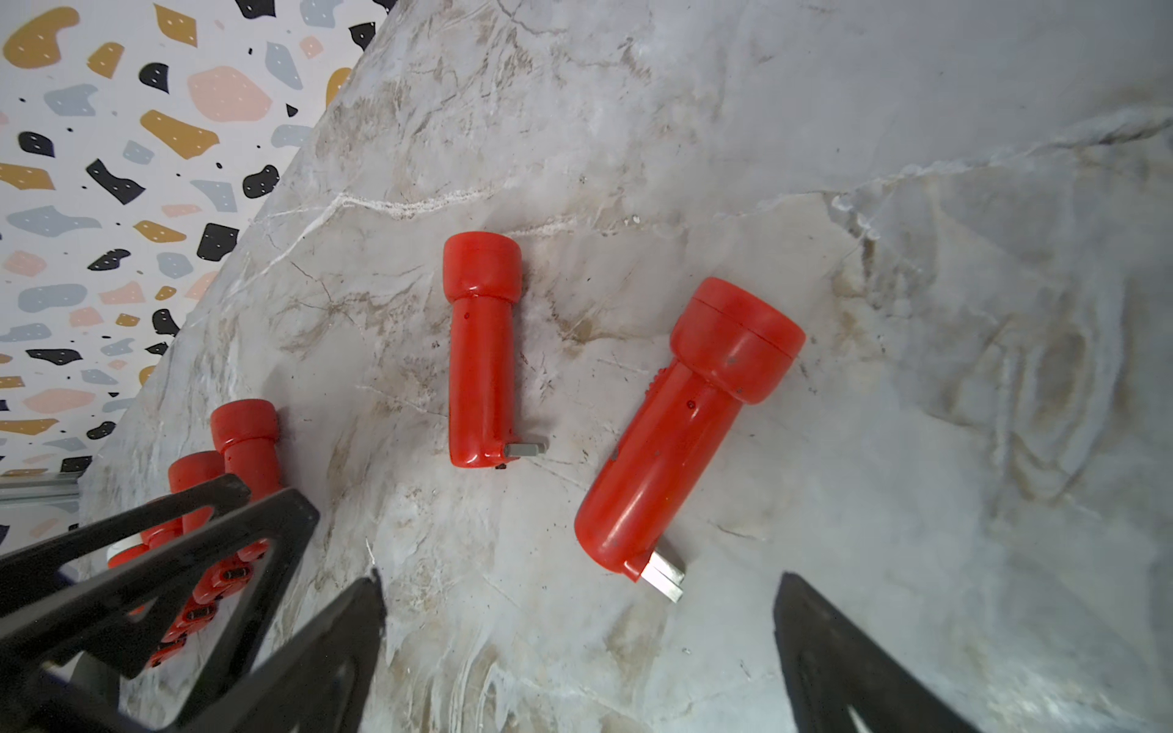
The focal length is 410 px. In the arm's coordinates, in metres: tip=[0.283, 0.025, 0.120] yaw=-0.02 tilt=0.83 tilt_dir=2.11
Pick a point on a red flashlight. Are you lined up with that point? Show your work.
Red flashlight: at (735, 342)
Spot straight below the gripper: (699, 531)
Gap right in the picture ~ 0.028 m
Gap up in the picture ~ 0.068 m
Picture right, in the arm's axes = (cos(yaw), sin(yaw)) = (cos(-0.02), sin(-0.02)) = (1.000, -0.020)
Picture up, in the arm's axes = (-sin(yaw), cos(yaw)) = (0.020, 1.000)
Move = gap right * picture right + gap up * picture up = 0.028 * (1.000, -0.020) + 0.068 * (0.020, 1.000) = (0.029, 0.067) m
Target = tip + move = (0.283, 0.025) + (0.029, 0.067) = (0.312, 0.092) m
Distance to move = sqrt(0.029**2 + 0.067**2) = 0.073 m
Lined up (within 0.02 m)? 0.073 >= 0.02, so no
